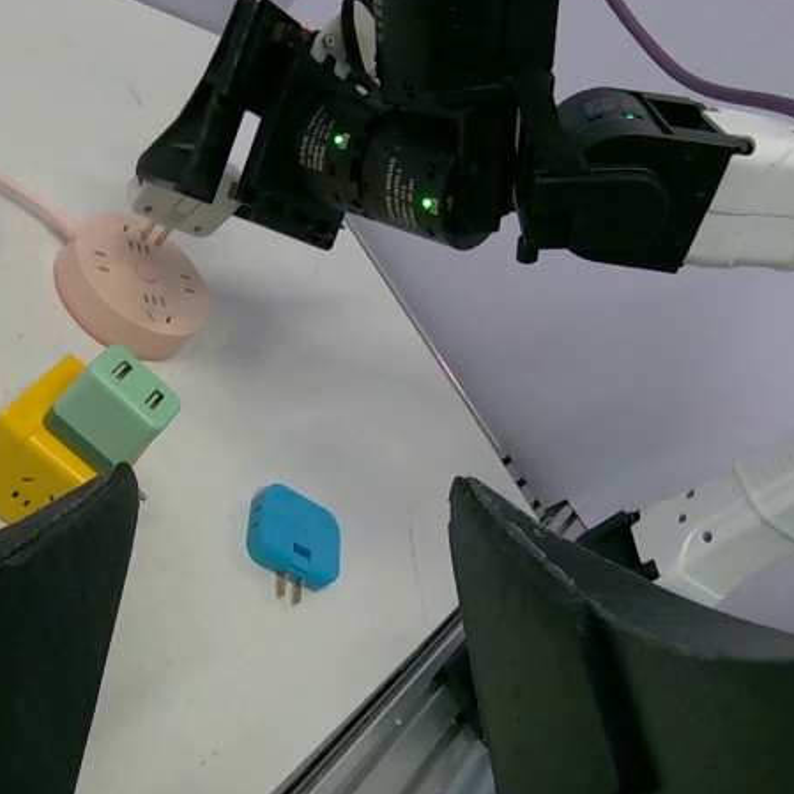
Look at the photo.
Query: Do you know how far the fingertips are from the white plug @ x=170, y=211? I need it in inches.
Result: 12.5 in
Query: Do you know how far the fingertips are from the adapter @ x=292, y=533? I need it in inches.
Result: 11.7 in
